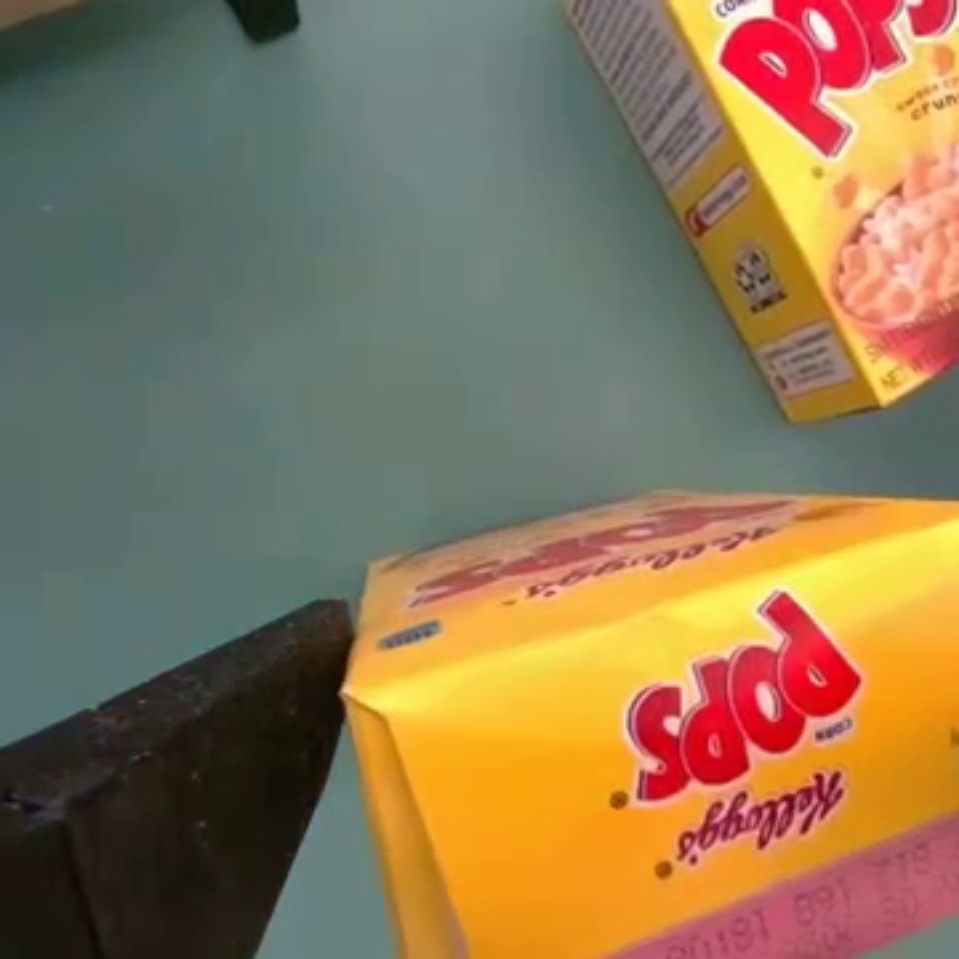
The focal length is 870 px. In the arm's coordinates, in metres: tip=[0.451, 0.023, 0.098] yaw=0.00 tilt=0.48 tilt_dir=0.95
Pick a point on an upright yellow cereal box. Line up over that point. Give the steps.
Upright yellow cereal box: at (691, 733)
Spot straight below the gripper: (683, 638)
Offset right in the picture ≈ -0.009 m
Offset up in the picture ≈ -0.005 m
Picture right, in the arm's axes = (cos(yaw), sin(yaw)) = (cos(0.00), sin(0.00)) = (1.000, 0.000)
Picture up, in the arm's axes = (-sin(yaw), cos(yaw)) = (0.000, 1.000)
Move = offset right × picture right + offset up × picture up = -0.009 × (1.000, 0.000) + (-0.005) × (0.000, 1.000) = (-0.009, -0.005) m
New position = tip + move = (0.451, 0.023) + (-0.009, -0.005) = (0.442, 0.018) m
Distance to move = √((-0.009)² + (-0.005)²) = 0.010 m
Lined up before moving (within 0.02 m)? 0.010 < 0.02, so yes
